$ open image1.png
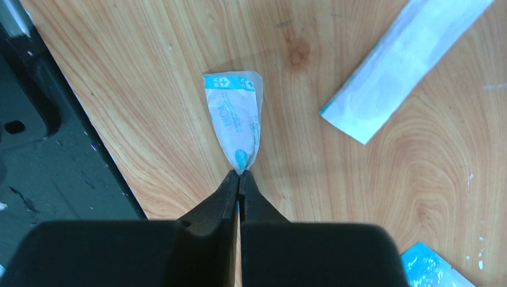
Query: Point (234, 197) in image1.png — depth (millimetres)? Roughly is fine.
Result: 101
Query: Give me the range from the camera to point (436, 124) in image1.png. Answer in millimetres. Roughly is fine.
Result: 135
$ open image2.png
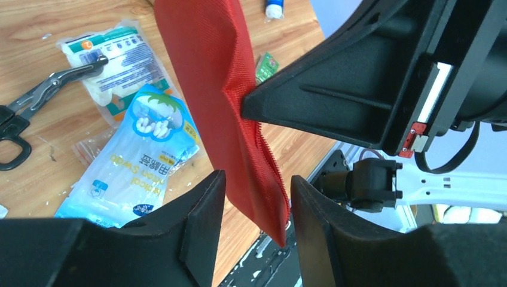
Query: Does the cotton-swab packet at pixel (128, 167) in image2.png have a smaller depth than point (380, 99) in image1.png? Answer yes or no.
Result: No
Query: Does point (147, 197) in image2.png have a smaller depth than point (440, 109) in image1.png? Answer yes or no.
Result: No
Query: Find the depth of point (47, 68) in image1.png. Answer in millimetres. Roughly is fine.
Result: 126
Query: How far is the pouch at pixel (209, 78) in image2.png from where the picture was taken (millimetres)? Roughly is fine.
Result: 153
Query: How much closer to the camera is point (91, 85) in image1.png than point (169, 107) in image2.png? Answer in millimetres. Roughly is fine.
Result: 165
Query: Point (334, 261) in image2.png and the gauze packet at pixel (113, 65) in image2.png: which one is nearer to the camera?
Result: point (334, 261) in image2.png
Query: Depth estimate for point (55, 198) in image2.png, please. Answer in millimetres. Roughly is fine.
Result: 245
